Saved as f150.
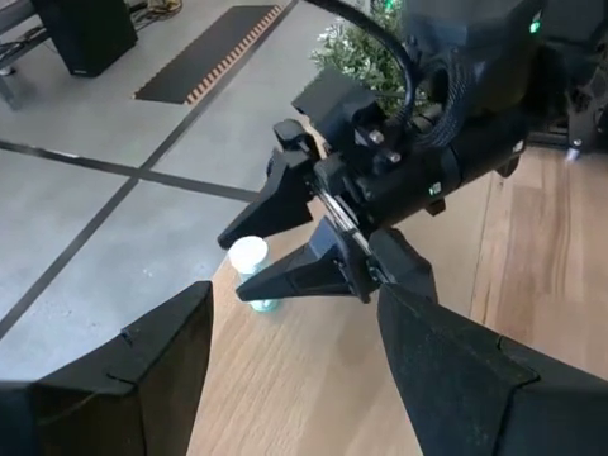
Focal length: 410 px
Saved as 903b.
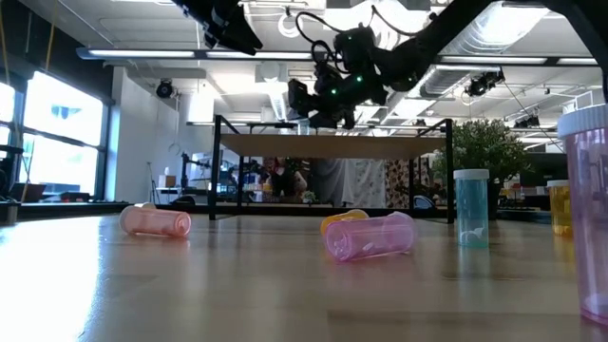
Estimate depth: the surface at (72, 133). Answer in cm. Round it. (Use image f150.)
about 243 centimetres
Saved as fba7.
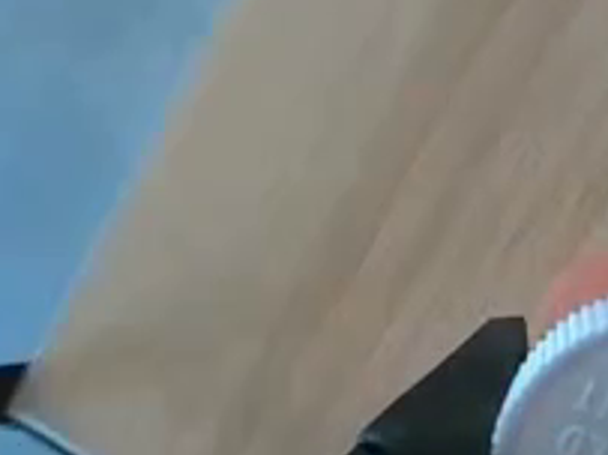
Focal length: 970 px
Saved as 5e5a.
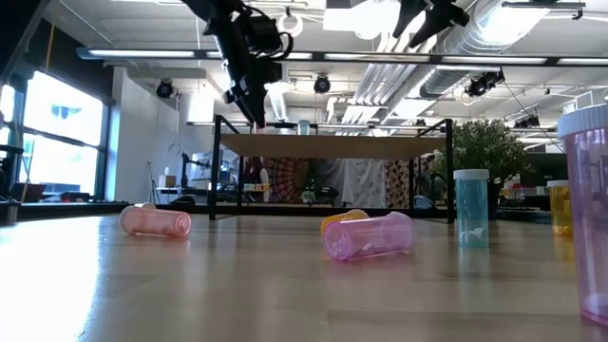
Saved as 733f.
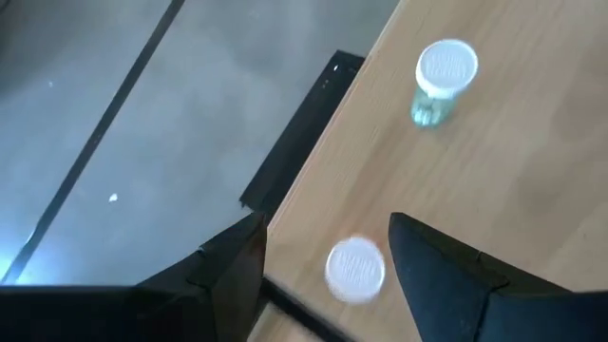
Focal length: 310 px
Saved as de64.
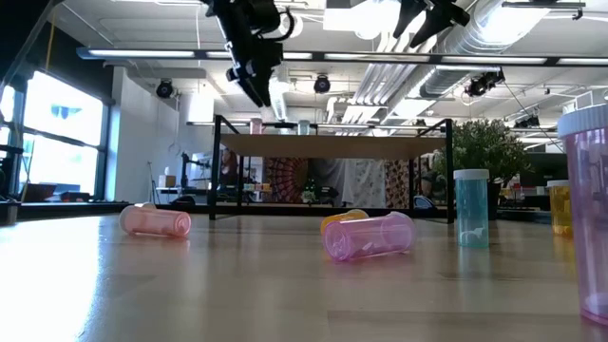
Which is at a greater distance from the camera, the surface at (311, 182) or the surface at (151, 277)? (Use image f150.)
the surface at (151, 277)
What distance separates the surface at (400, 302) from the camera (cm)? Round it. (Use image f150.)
about 10 centimetres
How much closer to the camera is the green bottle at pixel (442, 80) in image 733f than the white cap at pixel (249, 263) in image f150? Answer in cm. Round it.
13 centimetres
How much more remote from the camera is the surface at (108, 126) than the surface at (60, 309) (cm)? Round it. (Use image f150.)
about 91 centimetres
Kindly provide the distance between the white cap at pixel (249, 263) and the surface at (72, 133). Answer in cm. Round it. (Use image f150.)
about 264 centimetres
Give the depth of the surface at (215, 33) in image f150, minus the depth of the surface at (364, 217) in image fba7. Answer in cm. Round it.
304 centimetres
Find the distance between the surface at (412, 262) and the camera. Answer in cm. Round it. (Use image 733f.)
about 9 centimetres
